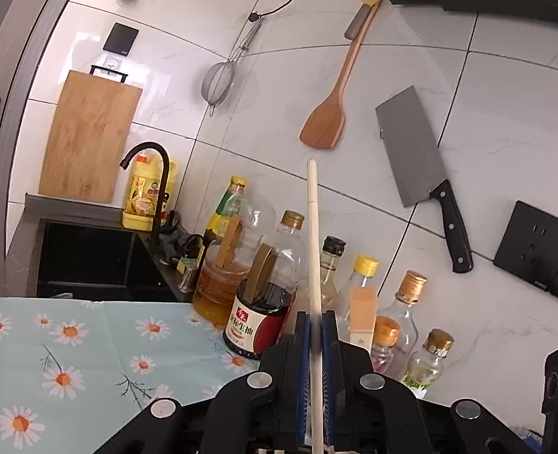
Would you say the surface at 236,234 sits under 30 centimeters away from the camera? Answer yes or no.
No

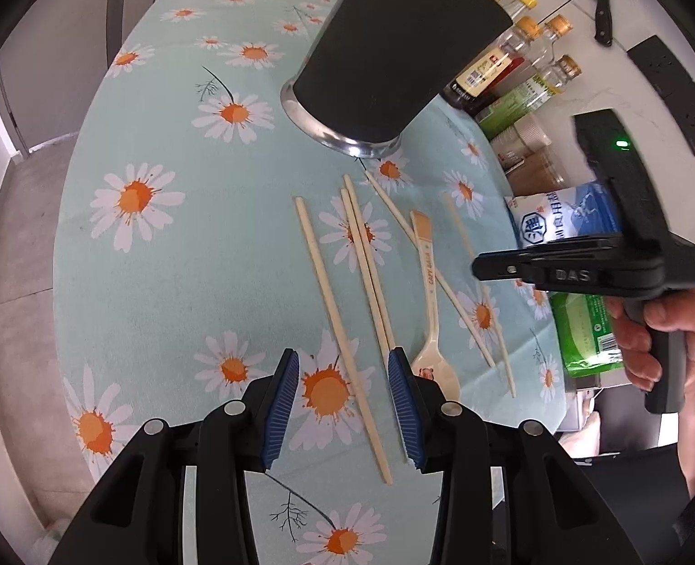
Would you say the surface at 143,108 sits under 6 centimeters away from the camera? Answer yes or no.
No

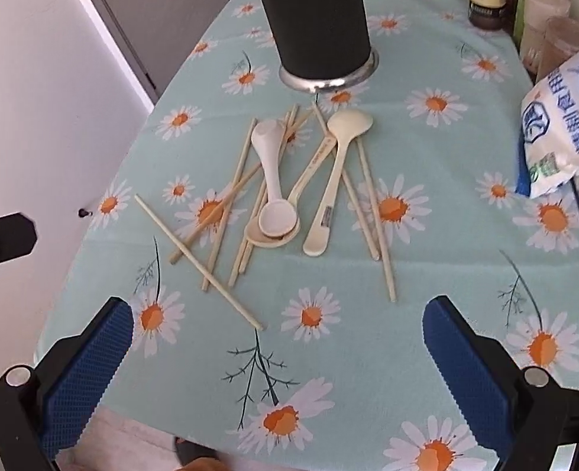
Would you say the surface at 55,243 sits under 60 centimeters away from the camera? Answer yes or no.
No

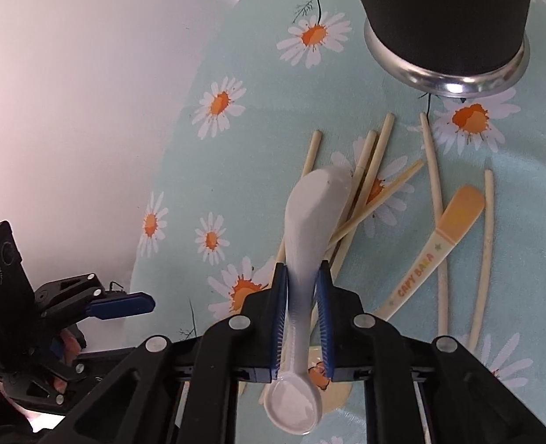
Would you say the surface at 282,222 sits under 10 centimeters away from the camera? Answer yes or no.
No

